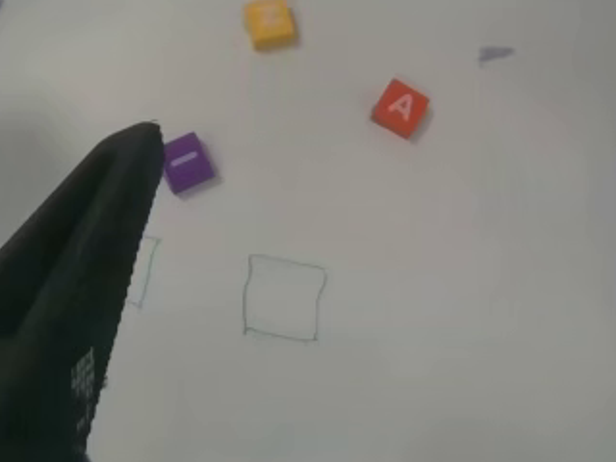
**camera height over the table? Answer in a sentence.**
The lens's height over the table is 40.8 centimeters.

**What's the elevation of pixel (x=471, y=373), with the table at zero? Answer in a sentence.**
Relative to the table, the height of pixel (x=471, y=373) is 0.0 centimeters.

